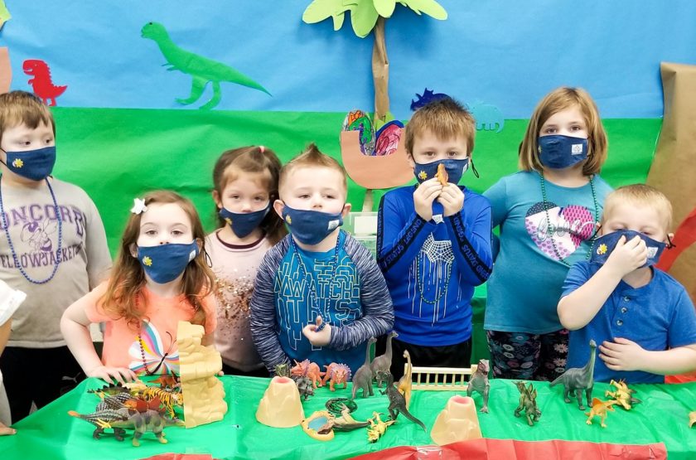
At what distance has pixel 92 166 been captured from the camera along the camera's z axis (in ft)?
11.2

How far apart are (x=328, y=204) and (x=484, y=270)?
23.7 inches

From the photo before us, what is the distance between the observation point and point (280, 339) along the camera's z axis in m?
2.13

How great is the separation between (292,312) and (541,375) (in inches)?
47.4

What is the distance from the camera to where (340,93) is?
347 cm

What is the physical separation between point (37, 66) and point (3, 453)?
2.37m

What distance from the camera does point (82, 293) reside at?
2.52 metres

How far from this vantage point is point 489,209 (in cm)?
229

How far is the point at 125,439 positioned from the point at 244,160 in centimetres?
113

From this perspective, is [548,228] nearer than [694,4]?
Yes

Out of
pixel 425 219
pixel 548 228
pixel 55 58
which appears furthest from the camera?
pixel 55 58

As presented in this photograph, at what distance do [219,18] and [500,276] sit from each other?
2.01 meters

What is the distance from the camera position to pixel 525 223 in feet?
8.17

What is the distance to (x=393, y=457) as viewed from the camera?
1.51 metres

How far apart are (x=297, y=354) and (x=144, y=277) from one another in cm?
56

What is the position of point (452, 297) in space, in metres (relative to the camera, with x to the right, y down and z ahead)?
(0.38, 0.24, 2.27)

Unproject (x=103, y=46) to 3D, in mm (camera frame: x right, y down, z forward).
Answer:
(-1296, -969, 3309)

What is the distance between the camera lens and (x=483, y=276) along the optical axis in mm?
2164

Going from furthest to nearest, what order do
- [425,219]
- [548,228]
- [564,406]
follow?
[548,228], [425,219], [564,406]

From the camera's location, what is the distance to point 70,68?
331cm

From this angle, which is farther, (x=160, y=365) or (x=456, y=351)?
(x=456, y=351)

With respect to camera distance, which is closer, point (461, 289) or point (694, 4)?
point (461, 289)

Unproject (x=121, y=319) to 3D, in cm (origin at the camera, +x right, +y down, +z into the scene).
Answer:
(-72, 28, 198)
